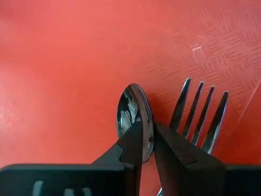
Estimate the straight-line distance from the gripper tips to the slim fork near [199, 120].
1.2in
